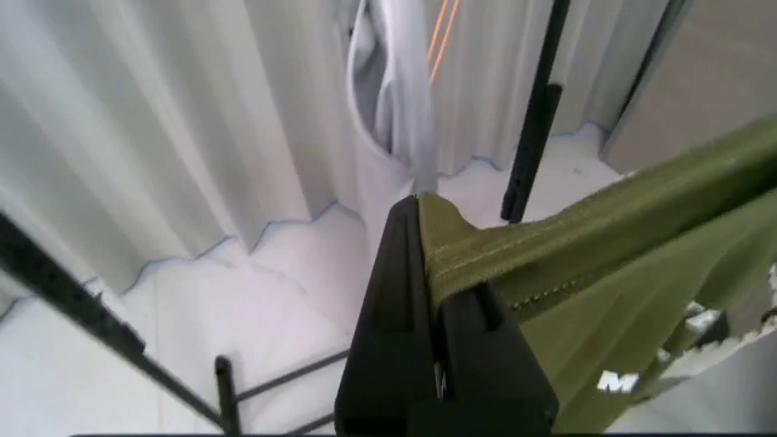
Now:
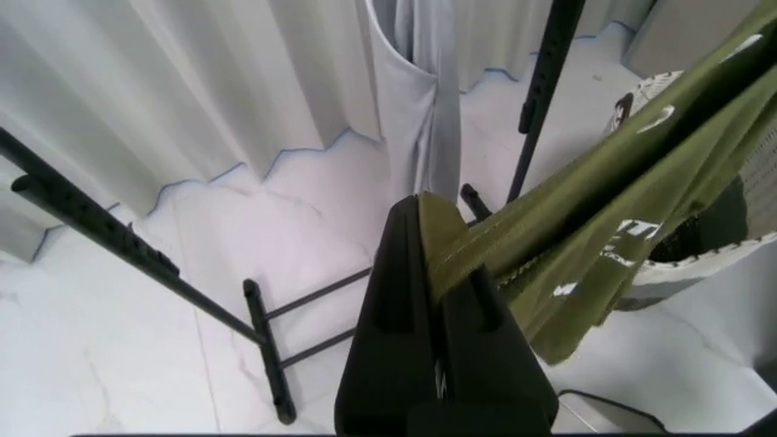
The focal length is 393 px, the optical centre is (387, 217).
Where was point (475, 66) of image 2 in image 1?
[460, 153]
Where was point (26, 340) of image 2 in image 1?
out of view
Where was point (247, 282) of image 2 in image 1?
[219, 358]
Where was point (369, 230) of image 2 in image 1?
[352, 308]
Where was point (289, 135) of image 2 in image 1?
[278, 207]
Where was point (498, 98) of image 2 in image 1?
[482, 185]
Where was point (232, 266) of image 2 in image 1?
[206, 342]
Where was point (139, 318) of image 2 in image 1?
[96, 395]
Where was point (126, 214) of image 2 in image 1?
[103, 279]
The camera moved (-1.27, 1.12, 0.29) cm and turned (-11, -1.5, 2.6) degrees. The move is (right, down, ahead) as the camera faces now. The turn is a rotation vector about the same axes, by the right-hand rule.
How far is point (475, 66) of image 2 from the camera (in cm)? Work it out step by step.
In image 1: (460, 153)
Lens distortion: small
With the camera's turn undone = (460, 153) rotated by (11, 1.5, -2.6) degrees = (470, 68)
Disparity in x = 470 - 475 = -5 px, too small to triangulate
Depth ≈ 139.8 cm
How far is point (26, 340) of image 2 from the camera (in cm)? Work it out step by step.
In image 1: out of view, so can't triangulate
Depth ≈ 110.7 cm
